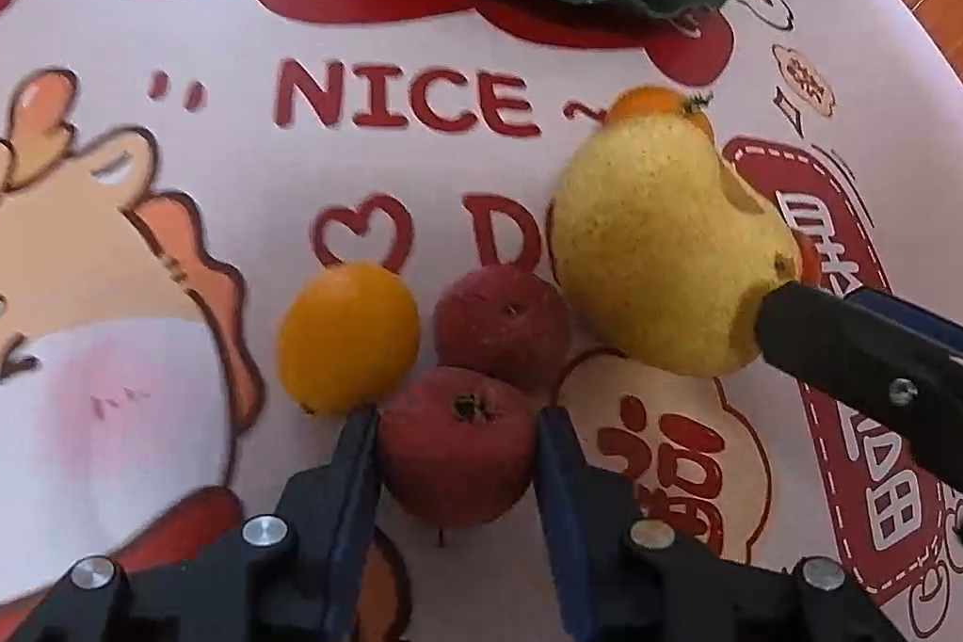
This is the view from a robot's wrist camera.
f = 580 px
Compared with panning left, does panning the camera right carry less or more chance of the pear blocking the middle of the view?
More.
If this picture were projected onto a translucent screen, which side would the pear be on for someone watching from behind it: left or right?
Left.
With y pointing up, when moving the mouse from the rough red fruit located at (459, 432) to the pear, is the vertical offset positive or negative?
Positive.
